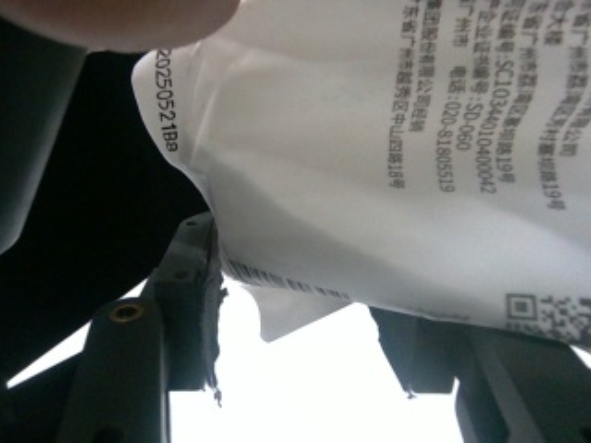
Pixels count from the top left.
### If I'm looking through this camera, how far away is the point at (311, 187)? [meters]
0.07 meters

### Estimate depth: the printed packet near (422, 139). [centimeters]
6 centimeters

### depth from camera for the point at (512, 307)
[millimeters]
66 millimeters

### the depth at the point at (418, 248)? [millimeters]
67 millimeters

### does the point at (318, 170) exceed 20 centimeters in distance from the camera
No

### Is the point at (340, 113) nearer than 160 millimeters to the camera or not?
Yes

